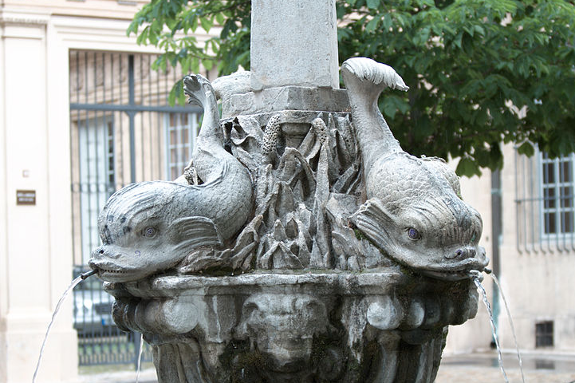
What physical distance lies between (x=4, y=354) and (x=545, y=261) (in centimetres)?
908

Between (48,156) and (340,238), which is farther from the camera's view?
(48,156)

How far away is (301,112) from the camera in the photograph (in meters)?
8.05

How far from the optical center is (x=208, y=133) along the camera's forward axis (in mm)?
8254

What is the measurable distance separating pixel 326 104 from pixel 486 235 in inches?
739

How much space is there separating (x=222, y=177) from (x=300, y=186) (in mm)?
444

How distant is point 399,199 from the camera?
24.1 ft

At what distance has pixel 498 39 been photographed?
41.8 ft

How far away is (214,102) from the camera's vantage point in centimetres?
855

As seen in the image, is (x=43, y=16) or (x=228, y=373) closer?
(x=228, y=373)

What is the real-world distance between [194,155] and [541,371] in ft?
46.1

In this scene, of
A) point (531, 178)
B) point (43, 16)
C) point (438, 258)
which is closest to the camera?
point (438, 258)

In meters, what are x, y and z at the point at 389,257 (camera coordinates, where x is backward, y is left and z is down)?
(-7.32, -0.44, 0.29)

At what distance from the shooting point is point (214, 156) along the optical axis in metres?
7.98

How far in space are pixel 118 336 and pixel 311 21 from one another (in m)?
13.9

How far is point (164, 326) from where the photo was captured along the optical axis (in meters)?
7.24

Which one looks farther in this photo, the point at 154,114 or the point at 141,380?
the point at 154,114

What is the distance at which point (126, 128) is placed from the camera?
2673 cm

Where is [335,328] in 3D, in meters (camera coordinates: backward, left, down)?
(-7.36, -0.21, 0.60)

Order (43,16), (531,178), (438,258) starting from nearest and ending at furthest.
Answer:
(438,258)
(43,16)
(531,178)

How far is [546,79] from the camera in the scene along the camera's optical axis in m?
12.6

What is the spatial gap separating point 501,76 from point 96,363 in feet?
34.1

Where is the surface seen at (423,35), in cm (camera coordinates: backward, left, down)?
(-1193, -96, -111)
